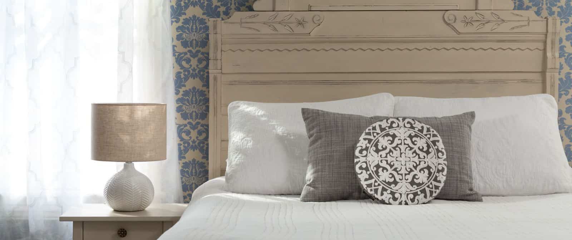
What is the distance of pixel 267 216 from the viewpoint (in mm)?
1427

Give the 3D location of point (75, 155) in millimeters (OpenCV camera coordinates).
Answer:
(-1073, 181, 2494)

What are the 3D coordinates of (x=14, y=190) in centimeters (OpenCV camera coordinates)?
(-139, 36, 250)

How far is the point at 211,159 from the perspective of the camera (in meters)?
2.43

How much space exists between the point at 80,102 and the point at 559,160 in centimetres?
221

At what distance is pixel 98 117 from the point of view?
198 cm

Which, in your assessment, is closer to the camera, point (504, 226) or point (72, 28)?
point (504, 226)

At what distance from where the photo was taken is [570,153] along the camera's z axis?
8.19 ft

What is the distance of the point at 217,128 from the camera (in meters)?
2.42

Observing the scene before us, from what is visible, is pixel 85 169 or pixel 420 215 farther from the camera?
pixel 85 169

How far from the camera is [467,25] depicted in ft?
7.78

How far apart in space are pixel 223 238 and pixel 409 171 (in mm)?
768

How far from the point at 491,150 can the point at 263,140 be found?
88 centimetres

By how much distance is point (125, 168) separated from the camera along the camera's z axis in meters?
2.08

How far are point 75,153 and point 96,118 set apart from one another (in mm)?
611

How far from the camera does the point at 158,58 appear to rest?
2482 mm

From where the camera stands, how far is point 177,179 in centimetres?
252

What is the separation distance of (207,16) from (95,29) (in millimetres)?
577

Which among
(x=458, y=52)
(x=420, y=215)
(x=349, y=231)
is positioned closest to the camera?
(x=349, y=231)

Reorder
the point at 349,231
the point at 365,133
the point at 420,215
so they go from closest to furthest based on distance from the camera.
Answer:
the point at 349,231
the point at 420,215
the point at 365,133

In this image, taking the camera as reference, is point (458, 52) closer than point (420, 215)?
No

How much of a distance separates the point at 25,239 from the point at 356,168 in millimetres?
1830

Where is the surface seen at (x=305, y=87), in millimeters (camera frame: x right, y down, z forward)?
(96, -158, 2418)
